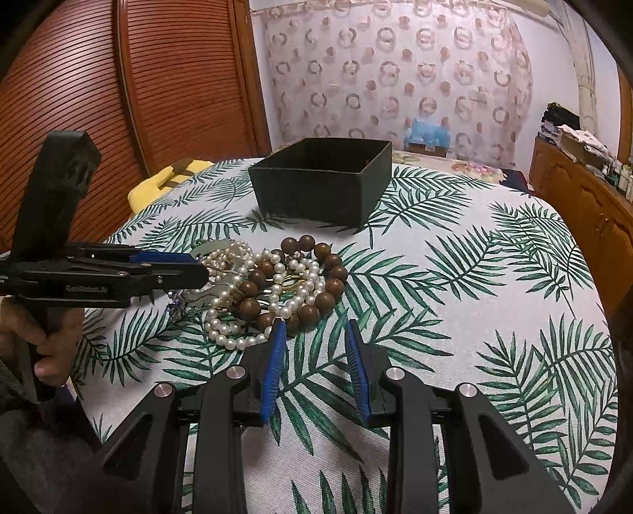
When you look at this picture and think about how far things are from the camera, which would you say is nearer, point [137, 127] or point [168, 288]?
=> point [168, 288]
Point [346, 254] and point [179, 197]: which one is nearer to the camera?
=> point [346, 254]
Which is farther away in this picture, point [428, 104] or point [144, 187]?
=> point [428, 104]
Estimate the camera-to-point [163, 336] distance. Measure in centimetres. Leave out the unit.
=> 16
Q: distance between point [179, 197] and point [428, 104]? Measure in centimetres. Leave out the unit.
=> 202
